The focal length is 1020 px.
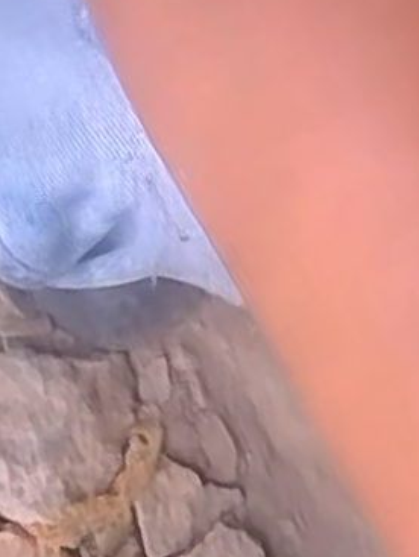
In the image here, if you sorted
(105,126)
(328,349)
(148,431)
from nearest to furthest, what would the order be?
(328,349), (105,126), (148,431)

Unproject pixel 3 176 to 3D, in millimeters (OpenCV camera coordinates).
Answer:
(-49, -24, 244)

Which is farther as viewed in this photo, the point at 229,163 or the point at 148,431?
the point at 148,431

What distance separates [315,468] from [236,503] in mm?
51

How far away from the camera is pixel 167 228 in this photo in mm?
231

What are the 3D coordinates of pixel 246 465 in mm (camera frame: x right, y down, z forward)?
(22, 109, 588)

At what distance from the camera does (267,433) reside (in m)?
0.60

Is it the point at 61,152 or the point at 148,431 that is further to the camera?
the point at 148,431

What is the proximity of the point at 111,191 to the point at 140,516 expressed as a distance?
0.37 m

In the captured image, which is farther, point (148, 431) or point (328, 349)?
point (148, 431)

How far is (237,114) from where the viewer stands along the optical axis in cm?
16.0

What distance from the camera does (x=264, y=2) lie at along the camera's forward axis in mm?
152

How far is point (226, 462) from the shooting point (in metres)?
0.59

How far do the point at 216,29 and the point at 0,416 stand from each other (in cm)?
44.6

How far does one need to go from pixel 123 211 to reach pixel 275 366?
0.37 m

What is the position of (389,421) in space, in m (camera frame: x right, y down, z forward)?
(0.028, 0.022, 0.157)

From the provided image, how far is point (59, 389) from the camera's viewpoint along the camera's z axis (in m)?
0.57

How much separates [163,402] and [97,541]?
8.6cm

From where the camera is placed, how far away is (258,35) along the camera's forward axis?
0.15 meters

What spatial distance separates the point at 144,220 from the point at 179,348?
0.37m

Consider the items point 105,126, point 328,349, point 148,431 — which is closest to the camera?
point 328,349

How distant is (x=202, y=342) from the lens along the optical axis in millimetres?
607

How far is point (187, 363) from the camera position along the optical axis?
0.60 metres
